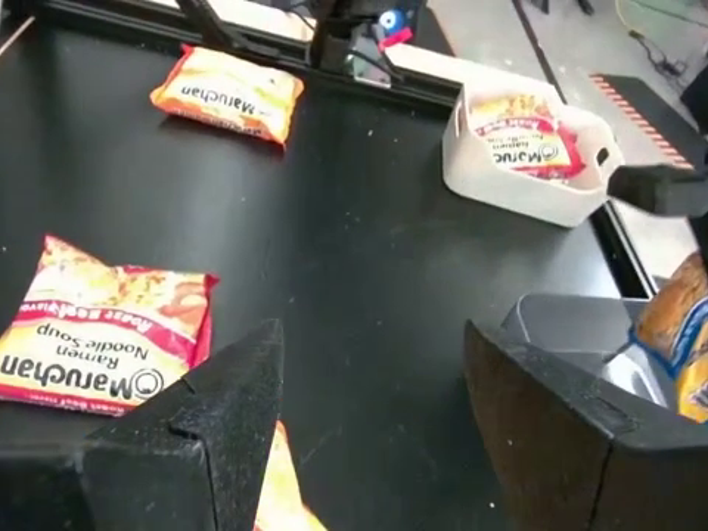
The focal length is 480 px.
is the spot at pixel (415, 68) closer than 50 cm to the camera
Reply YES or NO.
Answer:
NO.
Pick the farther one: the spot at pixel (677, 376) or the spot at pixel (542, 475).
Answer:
The spot at pixel (677, 376).
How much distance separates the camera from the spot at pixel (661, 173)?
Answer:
29.1 cm.
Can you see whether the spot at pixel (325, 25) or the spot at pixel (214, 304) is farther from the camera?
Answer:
The spot at pixel (325, 25).
